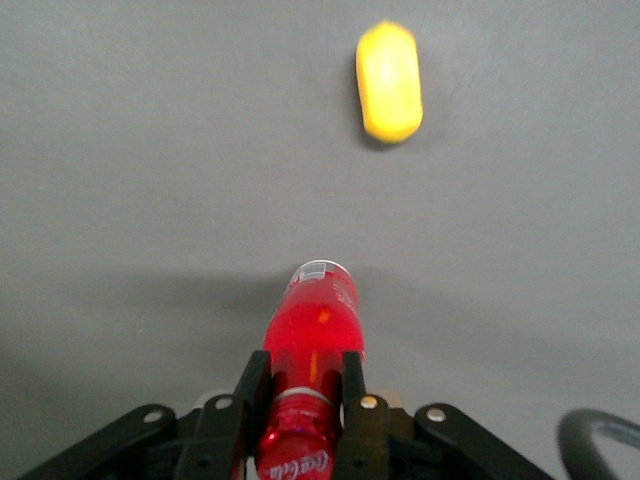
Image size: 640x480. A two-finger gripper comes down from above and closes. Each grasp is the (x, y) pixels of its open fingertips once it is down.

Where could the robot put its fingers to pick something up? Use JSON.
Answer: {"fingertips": [[345, 95], [426, 81]]}

